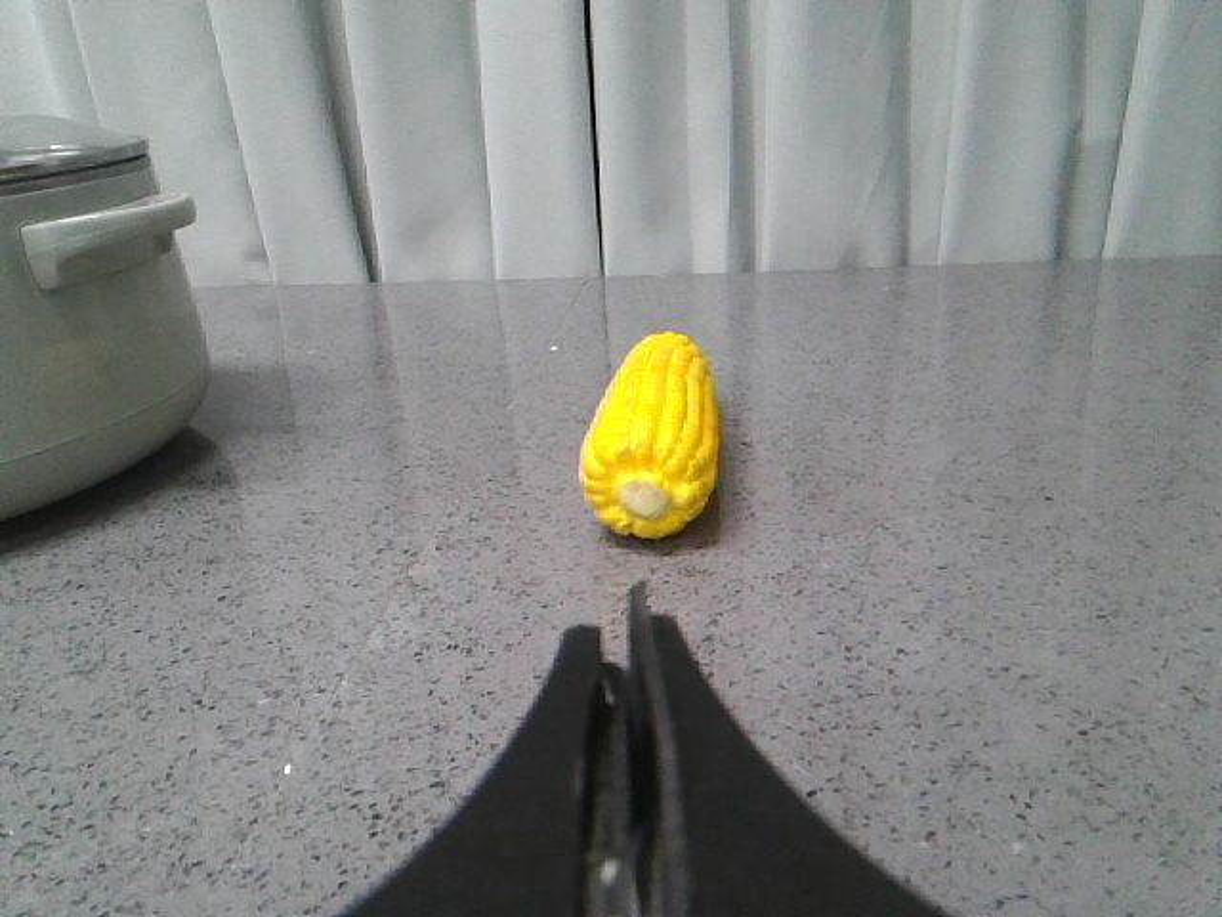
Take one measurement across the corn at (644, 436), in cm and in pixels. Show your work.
Real size: about 5.2 cm
Opposite edges: (585, 436), (720, 436)
Apparent size = 720 - 585 = 135 px
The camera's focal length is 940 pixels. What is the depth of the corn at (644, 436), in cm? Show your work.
Depth = focal length * real size / apparent size = 940 * 5.2 / 135 = 36.2 cm
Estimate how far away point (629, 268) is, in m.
0.773
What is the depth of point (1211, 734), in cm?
24.1
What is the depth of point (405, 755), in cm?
25.2
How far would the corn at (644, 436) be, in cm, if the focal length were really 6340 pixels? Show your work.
Depth = focal length * real size / apparent size = 6340 * 5.2 / 135 = 244.2 cm
